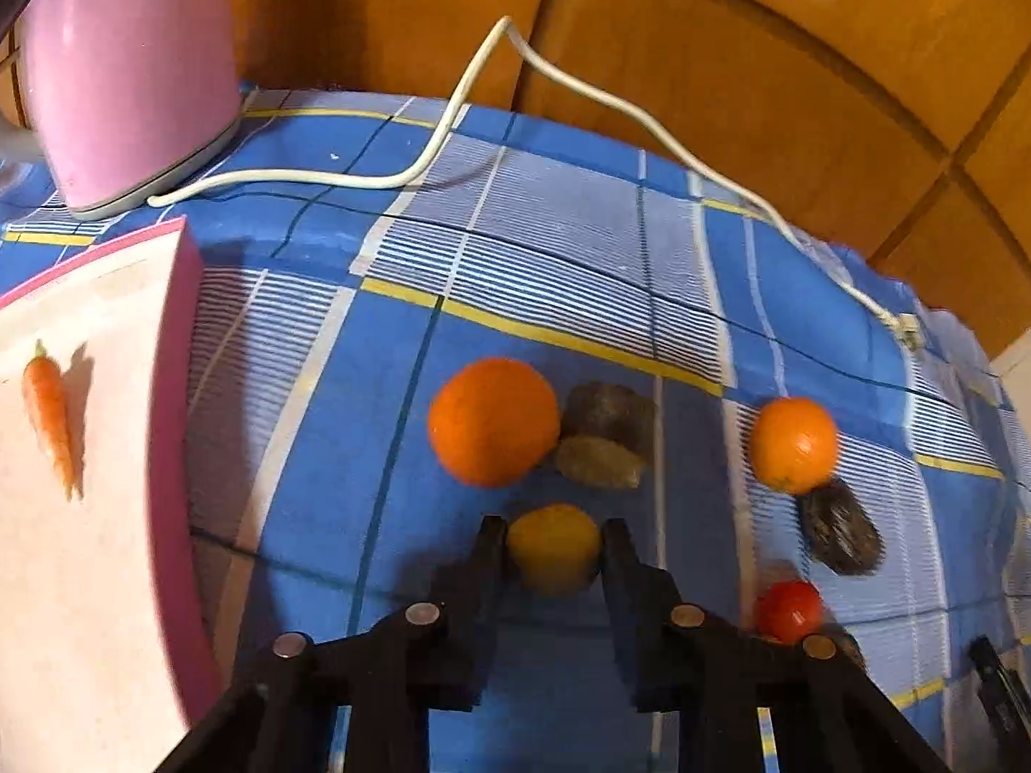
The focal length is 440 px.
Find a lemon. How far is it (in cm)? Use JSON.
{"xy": [553, 547], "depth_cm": 10.8}
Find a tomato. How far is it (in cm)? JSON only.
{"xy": [789, 611], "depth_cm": 12.9}
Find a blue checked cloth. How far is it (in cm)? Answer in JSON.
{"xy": [355, 503], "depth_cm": 12.2}
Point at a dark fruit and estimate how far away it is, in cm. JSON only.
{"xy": [841, 535], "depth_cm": 14.4}
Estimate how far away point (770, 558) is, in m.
0.159
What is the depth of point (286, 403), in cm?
12.9
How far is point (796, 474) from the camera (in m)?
0.154
